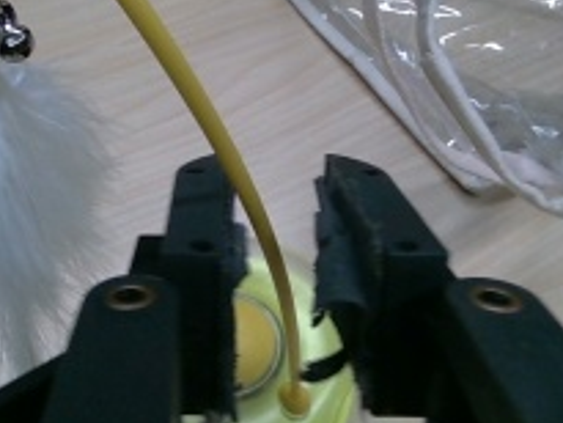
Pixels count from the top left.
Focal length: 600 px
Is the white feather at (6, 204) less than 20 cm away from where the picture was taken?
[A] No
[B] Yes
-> [B] Yes
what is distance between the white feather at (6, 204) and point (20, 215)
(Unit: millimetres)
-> 4 mm
